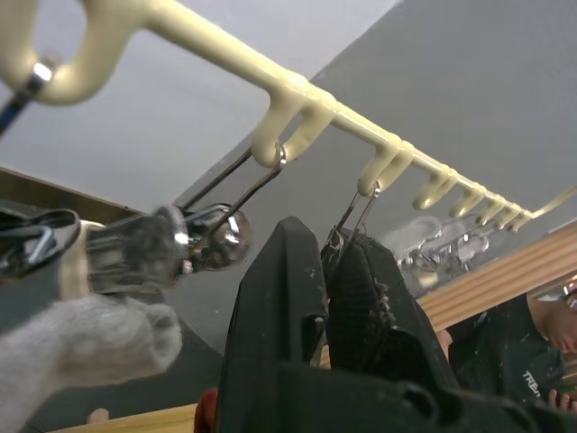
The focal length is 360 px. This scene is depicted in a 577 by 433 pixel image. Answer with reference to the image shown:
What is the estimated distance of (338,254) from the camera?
3.47 inches

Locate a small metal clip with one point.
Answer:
[347, 226]

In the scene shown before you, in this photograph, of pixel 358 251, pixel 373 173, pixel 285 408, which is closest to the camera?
pixel 285 408

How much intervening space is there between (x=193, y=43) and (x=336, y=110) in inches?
2.01

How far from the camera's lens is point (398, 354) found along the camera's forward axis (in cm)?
6.4

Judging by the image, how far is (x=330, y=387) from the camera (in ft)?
0.169

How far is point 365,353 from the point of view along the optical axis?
0.067 m

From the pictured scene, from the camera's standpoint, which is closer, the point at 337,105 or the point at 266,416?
the point at 266,416

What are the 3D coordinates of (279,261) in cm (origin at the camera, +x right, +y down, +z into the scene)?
(-0.2, 0.9, 7.3)

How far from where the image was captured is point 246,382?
2.40 inches

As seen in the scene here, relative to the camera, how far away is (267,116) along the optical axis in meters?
0.096

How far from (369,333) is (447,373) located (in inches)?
0.60

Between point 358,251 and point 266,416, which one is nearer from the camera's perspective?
point 266,416

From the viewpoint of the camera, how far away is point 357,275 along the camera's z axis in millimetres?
78

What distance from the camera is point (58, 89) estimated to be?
63 mm

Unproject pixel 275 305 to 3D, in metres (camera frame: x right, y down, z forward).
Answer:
(-0.002, 0.016, 0.065)
